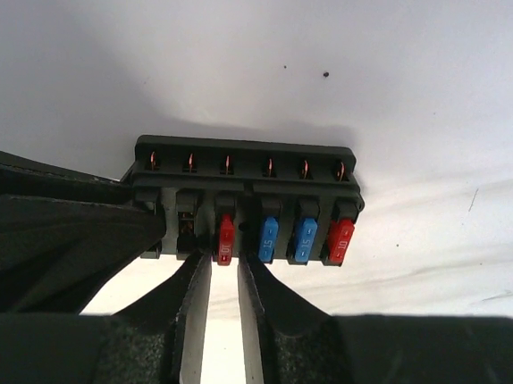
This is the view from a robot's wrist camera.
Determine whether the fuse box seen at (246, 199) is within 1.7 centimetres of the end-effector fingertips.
Nope

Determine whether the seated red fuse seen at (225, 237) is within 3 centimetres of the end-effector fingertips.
Yep

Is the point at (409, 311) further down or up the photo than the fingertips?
Down

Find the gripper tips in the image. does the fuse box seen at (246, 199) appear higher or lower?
Higher

